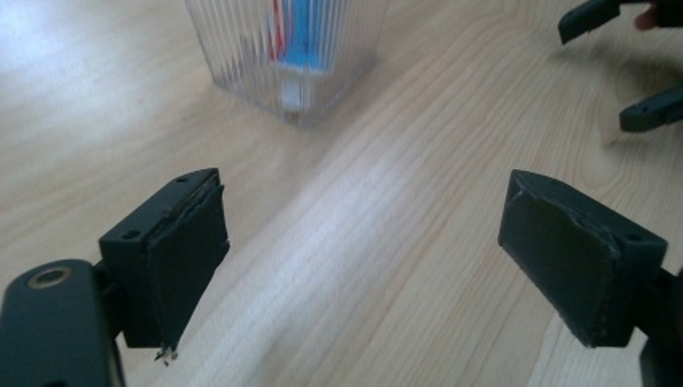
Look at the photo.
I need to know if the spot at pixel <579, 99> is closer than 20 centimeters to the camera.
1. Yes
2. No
2
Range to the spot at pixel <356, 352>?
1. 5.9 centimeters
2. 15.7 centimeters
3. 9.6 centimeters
2
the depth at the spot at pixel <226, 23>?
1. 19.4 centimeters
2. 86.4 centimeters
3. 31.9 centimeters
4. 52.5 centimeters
1
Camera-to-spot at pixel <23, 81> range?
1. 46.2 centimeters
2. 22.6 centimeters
2
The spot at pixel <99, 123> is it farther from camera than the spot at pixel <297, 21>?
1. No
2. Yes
2
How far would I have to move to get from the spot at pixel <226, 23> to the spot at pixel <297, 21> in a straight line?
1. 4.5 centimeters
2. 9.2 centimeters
1
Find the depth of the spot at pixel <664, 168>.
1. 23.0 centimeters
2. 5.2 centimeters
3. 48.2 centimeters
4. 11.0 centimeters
1
